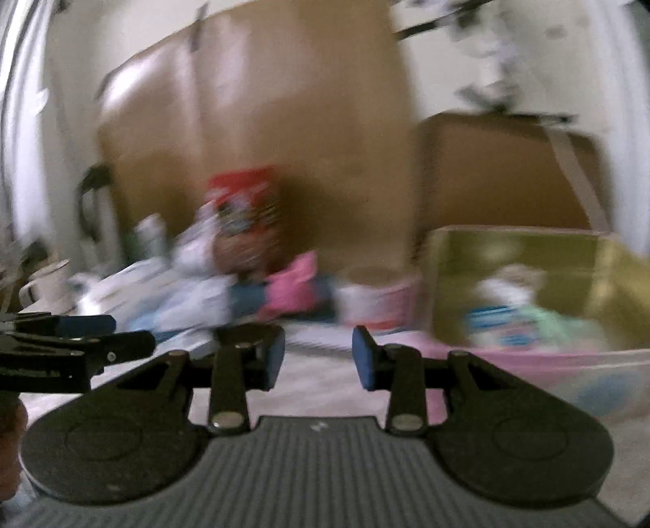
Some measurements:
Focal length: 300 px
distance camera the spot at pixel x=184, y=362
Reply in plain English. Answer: That's 81 millimeters.
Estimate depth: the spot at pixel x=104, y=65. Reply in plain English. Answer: It's 569 millimeters away.
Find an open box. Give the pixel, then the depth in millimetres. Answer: x=528, y=252, 378 millimeters
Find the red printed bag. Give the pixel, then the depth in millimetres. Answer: x=248, y=211, 455 millimeters
